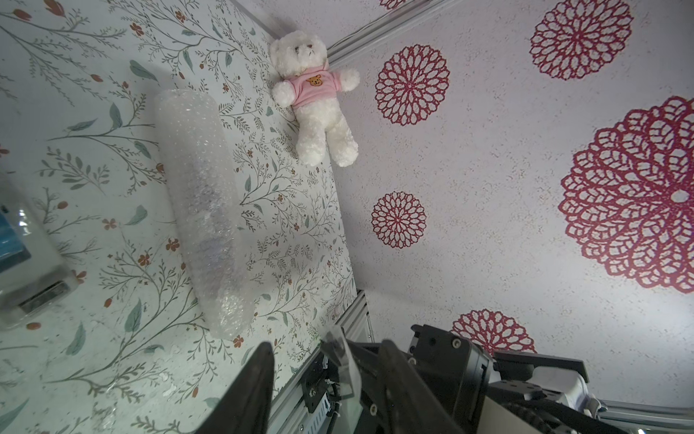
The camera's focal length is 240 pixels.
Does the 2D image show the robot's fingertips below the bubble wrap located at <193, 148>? yes
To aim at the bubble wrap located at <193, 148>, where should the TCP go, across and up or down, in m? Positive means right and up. [-0.164, 0.023]
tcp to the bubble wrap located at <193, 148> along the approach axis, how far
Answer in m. 0.234
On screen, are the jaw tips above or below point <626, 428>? above
